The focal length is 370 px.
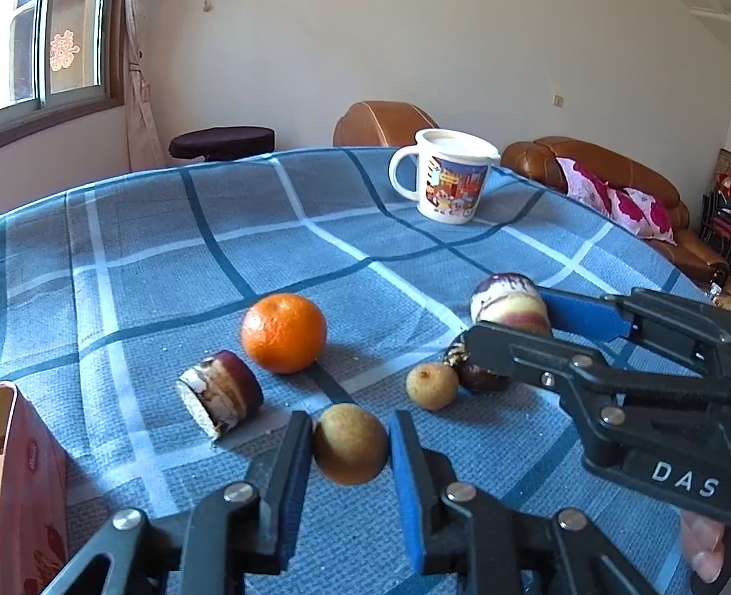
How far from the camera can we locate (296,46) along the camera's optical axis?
1932 millimetres

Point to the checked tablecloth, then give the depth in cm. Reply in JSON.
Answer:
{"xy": [117, 253], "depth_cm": 27.6}

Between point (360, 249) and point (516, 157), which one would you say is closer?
point (360, 249)

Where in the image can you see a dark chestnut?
[482,377]

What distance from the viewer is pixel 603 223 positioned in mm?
387

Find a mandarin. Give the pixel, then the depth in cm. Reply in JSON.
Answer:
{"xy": [285, 333], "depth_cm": 18.9}

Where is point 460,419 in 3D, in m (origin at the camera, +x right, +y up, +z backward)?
(0.052, -0.065, -0.189)

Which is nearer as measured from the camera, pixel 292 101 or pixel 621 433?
pixel 621 433

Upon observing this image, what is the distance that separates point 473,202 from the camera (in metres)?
0.426

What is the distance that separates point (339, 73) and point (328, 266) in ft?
7.450

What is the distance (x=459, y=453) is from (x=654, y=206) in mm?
3073

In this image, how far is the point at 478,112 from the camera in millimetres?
2315

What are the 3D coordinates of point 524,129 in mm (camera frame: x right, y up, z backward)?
(1191, 1277, -2407)

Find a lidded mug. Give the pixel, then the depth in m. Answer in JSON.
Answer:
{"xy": [445, 177], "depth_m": 0.399}

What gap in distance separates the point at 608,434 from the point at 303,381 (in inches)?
6.26

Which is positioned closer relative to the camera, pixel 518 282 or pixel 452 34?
pixel 518 282

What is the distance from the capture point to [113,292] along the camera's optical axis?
9.32 inches

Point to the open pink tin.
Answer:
[26, 496]

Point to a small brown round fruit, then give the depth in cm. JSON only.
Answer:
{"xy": [351, 444], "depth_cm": 10.8}

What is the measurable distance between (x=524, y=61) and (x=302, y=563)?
2.933 metres

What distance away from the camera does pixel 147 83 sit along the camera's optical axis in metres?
1.728

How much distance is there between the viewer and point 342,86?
2129 mm

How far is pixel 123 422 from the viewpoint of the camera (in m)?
0.152
